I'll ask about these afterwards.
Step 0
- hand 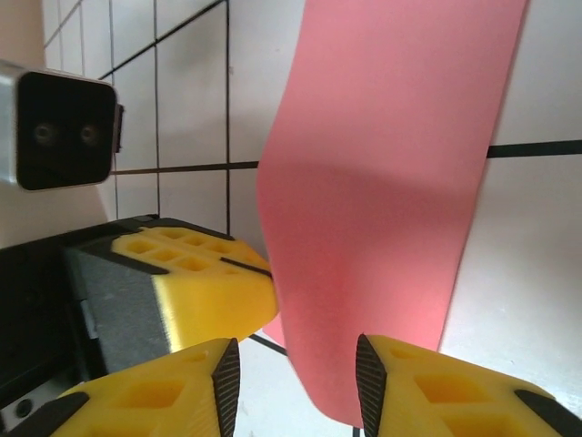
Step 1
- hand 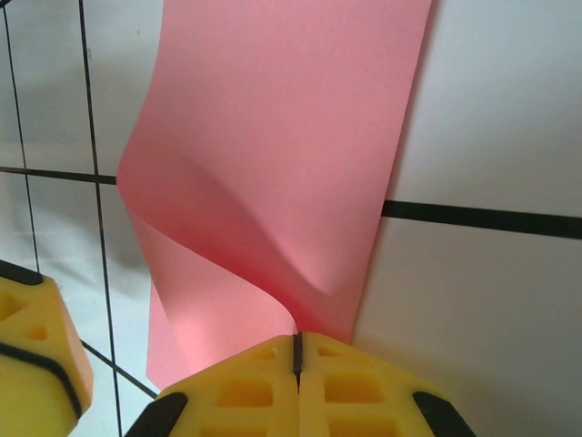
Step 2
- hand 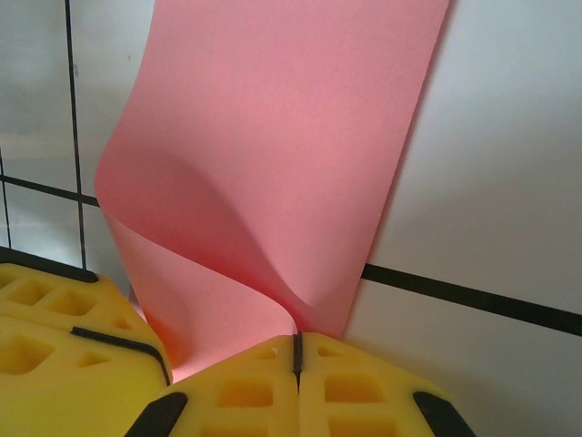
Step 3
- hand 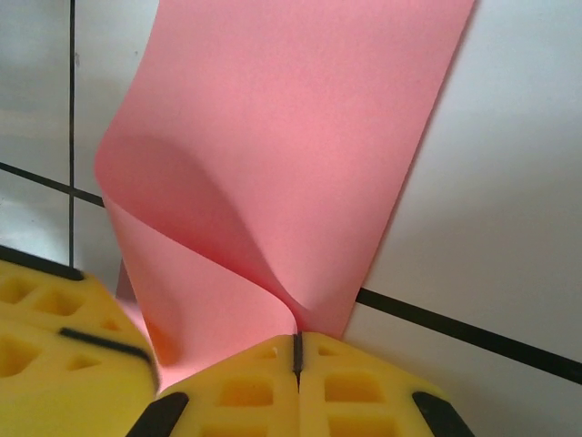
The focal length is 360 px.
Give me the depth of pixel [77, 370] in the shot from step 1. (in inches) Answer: 3.1
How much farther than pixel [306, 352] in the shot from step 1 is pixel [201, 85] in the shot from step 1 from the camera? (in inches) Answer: 1.3
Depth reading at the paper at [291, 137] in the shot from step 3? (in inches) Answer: 3.7
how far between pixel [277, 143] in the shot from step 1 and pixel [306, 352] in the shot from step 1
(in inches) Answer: 2.1
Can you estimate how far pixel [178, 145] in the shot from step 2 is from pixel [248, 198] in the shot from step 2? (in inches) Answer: 1.3
